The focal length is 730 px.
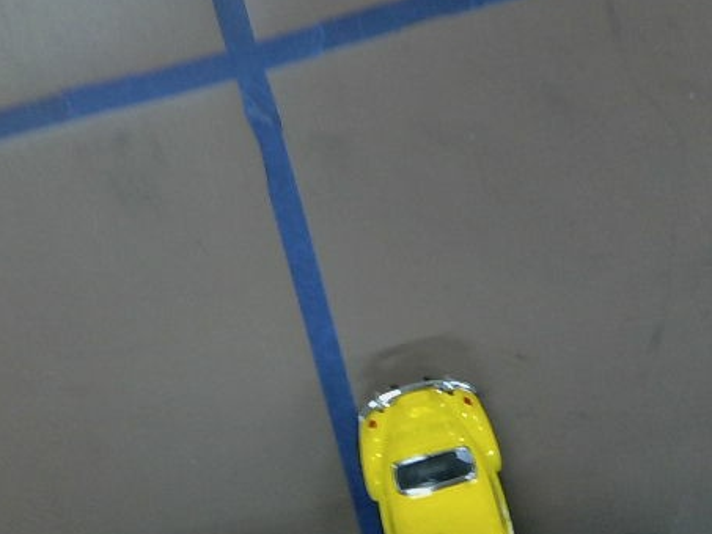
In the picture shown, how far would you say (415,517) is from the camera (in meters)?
0.210

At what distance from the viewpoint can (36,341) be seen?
232 mm

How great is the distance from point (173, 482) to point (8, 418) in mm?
58

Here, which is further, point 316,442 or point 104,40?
point 316,442

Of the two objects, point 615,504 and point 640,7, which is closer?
point 640,7

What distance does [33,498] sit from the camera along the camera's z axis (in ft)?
0.789

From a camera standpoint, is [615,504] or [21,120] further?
[615,504]

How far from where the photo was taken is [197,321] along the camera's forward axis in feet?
0.761

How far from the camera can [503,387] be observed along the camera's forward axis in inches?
9.33

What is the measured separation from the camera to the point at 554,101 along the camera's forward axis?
223 mm

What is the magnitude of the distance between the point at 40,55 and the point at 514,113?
0.144 meters

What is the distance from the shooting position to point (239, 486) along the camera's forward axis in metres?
0.241

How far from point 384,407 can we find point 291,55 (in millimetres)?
112

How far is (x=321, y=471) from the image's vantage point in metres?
0.241

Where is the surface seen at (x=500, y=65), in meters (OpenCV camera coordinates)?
(0.043, -0.061, 0.221)

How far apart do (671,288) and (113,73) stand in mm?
186

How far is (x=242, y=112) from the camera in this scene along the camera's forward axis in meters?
0.222

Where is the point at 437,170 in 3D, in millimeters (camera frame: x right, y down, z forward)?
(25, -30, 226)

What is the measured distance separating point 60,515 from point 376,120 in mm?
168

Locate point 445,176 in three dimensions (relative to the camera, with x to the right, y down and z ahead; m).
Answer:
(0.028, -0.028, 0.226)

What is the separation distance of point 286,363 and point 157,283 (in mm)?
48
